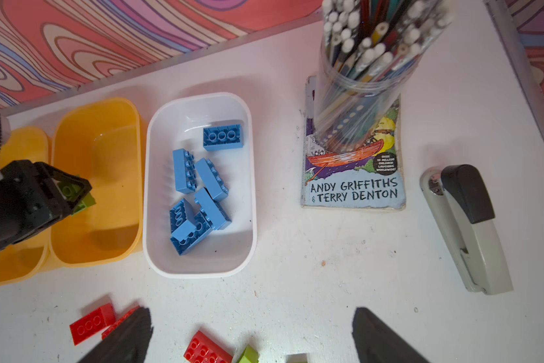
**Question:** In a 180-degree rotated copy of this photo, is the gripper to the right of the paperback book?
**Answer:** yes

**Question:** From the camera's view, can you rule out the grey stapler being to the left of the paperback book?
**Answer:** yes

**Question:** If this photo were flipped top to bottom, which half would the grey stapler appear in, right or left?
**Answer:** right

